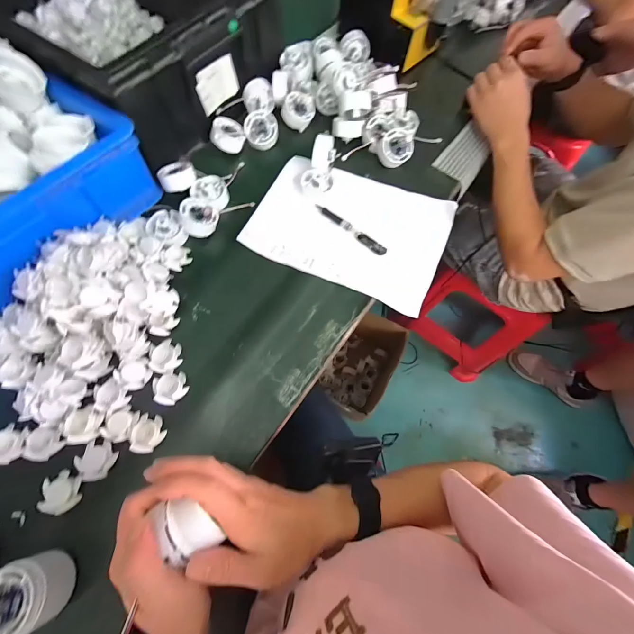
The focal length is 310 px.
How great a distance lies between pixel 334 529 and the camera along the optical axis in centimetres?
27.0

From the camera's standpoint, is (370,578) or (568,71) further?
(568,71)

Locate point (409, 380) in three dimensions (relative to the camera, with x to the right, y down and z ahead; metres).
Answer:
(0.335, 0.230, 1.117)

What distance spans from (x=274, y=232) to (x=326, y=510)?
1.230 feet

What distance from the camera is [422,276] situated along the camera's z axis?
47.2cm

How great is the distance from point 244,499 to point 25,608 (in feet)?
0.730

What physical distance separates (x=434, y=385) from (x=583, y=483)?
18.46 inches

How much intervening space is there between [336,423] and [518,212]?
488mm

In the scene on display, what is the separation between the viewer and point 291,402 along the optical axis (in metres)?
0.388

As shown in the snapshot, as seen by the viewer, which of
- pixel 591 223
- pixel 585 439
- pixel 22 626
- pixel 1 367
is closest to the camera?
pixel 22 626

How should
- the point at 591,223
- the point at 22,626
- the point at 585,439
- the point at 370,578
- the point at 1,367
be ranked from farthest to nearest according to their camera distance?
1. the point at 585,439
2. the point at 591,223
3. the point at 1,367
4. the point at 22,626
5. the point at 370,578

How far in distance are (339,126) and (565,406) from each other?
3.832ft

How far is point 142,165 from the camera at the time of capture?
44.1 cm

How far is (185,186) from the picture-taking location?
50.0 cm

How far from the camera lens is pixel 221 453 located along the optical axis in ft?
1.216

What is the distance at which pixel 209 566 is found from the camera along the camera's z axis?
0.224 metres

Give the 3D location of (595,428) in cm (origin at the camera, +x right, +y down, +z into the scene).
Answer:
(95.3, 38.0, 105.8)

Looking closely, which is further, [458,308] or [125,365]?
[458,308]

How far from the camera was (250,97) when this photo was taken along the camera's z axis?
552 mm

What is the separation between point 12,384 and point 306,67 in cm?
67.2

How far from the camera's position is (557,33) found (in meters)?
0.525

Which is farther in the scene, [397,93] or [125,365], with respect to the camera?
[397,93]

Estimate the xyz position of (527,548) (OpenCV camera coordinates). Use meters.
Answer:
(0.135, 0.149, 0.198)
